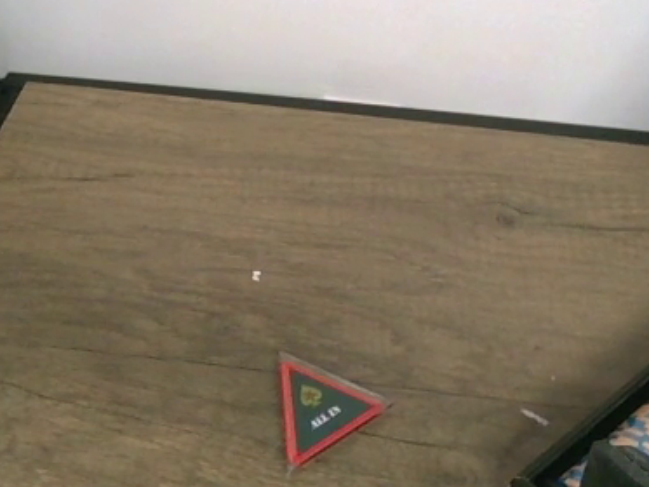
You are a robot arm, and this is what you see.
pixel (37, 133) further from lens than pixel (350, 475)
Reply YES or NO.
YES
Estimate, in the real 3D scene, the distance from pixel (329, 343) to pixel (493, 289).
About 4.4 inches
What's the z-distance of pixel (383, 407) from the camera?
About 15.0 inches
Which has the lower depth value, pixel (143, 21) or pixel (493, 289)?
Pixel (493, 289)
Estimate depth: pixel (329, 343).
About 16.1 inches
